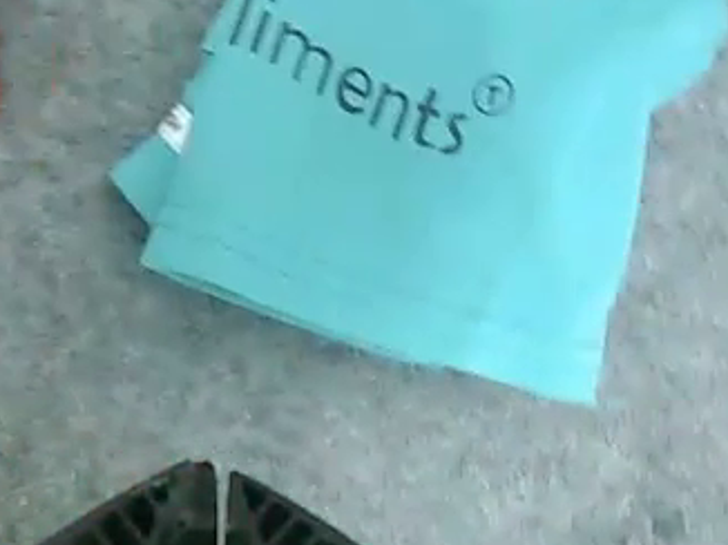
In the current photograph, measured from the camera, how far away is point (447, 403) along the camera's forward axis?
0.32m

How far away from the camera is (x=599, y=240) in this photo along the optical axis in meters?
0.30

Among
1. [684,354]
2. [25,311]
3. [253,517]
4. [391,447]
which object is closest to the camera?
[253,517]

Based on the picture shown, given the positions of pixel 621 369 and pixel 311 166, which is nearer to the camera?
pixel 311 166

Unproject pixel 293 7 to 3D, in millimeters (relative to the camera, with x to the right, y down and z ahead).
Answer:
(-19, -71, 276)

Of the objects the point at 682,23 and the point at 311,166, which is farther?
the point at 682,23

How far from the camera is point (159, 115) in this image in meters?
0.29

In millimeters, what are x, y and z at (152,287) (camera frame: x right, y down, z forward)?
(-60, 4, 285)

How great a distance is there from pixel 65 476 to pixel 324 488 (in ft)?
0.26

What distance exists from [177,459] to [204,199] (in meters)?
0.08

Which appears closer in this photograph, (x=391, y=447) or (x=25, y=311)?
(x=25, y=311)

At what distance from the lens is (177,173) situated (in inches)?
10.46

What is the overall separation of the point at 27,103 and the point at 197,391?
9.3 cm

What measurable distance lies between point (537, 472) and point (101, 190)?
0.17 meters

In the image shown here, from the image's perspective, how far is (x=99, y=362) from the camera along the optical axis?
277 millimetres

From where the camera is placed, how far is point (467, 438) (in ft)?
1.06

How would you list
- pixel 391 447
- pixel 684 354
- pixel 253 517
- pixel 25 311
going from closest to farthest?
pixel 253 517 < pixel 25 311 < pixel 391 447 < pixel 684 354

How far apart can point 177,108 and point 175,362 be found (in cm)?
7.3

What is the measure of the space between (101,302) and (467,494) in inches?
5.19

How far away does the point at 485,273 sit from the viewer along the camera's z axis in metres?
0.29

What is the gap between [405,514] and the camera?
1.029 feet

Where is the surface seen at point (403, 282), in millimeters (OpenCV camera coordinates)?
(11, 3, 286)

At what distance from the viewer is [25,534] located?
267 mm
